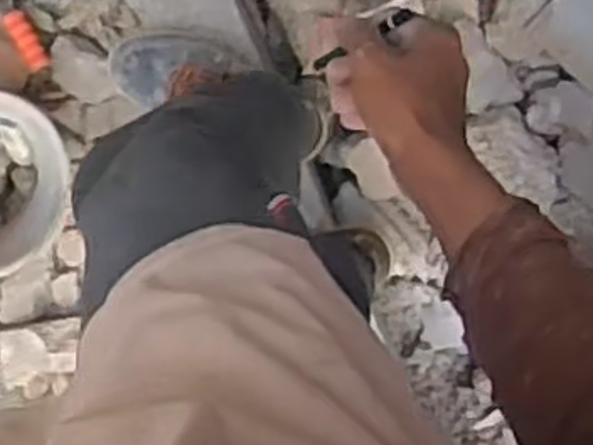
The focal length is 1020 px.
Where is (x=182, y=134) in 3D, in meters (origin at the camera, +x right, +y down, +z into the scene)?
(-0.081, -0.063, 0.732)

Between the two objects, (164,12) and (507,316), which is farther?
(164,12)

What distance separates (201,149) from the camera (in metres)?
0.718

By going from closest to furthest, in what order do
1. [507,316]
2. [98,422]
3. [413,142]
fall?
[98,422] → [507,316] → [413,142]

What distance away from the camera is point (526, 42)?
1.311 metres

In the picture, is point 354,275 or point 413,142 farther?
point 354,275

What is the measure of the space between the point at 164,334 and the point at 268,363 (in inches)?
2.24

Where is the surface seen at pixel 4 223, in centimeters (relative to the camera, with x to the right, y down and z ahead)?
(-41.9, 0.1, 149.5)

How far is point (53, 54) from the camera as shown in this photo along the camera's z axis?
1469 millimetres

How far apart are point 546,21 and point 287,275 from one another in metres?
0.913

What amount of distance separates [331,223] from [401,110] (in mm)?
782

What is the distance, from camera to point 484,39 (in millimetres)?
1315

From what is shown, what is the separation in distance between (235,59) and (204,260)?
0.789 metres

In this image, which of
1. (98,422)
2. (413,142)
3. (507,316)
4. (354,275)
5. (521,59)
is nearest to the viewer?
(98,422)

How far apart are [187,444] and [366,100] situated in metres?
0.264

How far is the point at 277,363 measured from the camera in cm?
43.8

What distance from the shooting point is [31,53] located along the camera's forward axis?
1428mm

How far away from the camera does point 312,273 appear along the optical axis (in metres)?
0.500

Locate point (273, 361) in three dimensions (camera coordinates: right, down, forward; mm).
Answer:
(-10, 59, 439)

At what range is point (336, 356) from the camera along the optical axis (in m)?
0.444

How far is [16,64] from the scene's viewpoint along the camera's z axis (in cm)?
148.3

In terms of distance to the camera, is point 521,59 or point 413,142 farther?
point 521,59

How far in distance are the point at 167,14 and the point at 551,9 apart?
0.488 m
